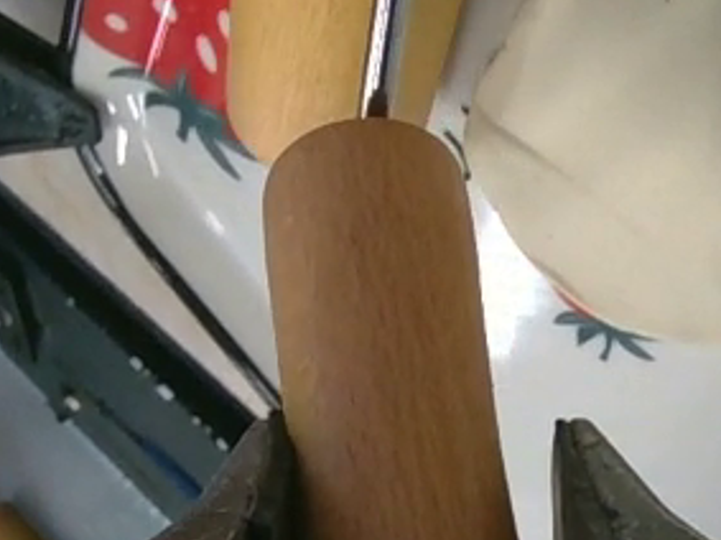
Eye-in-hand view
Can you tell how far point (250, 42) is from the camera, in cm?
roughly 19.4 centimeters
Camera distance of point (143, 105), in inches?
roughly 12.8 inches
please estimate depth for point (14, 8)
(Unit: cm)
roughly 36.0 centimeters
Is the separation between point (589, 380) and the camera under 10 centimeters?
no
